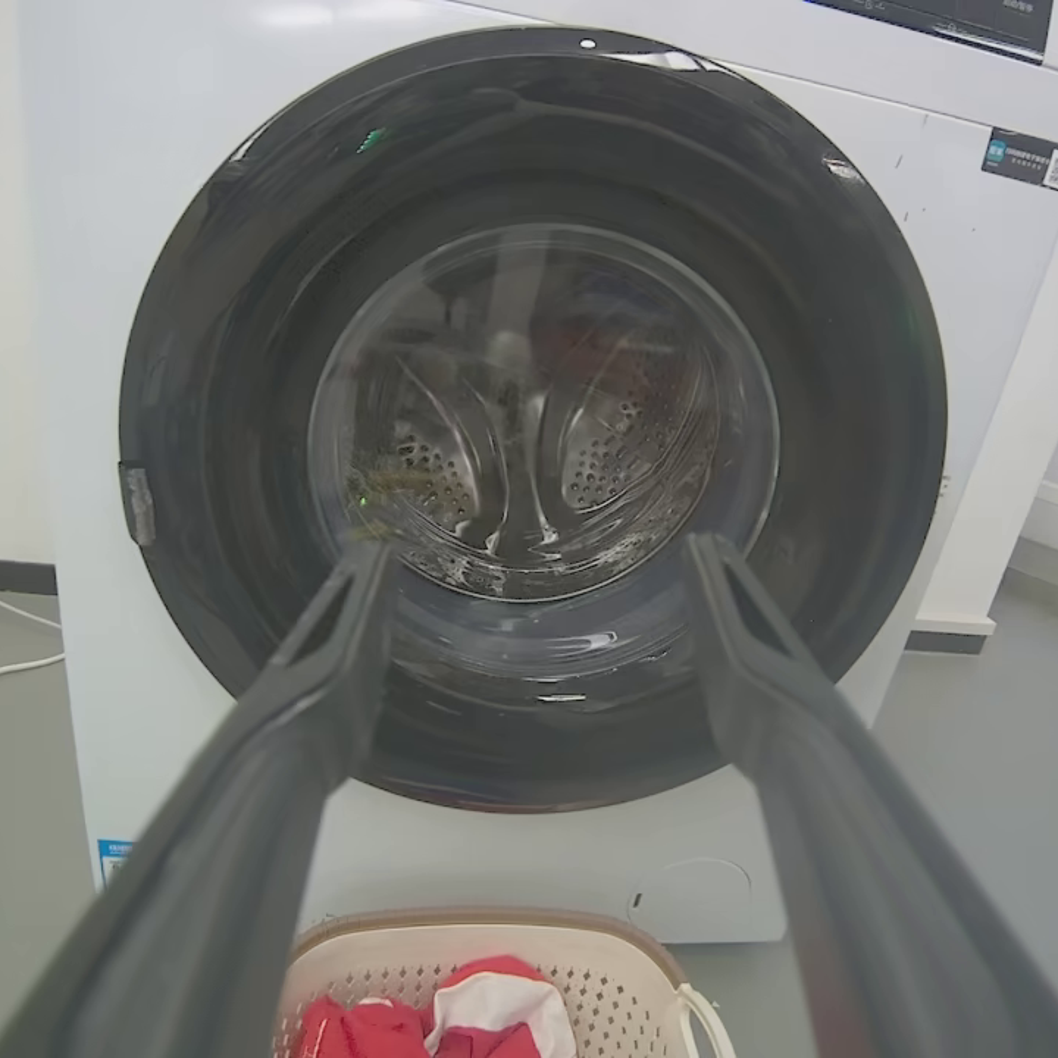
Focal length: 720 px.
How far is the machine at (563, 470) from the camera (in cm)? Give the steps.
Physical size: about 59.6 cm
Edge pixels: (50, 470), (967, 470)
Size in the image = 967 - 50 = 917 px
Distance from the camera = focal length * physical size / size in the image = 720 * 59.6 / 917 = 46.8 cm
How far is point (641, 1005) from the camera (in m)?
0.528
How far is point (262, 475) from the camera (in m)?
0.439
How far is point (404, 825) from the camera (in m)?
0.566
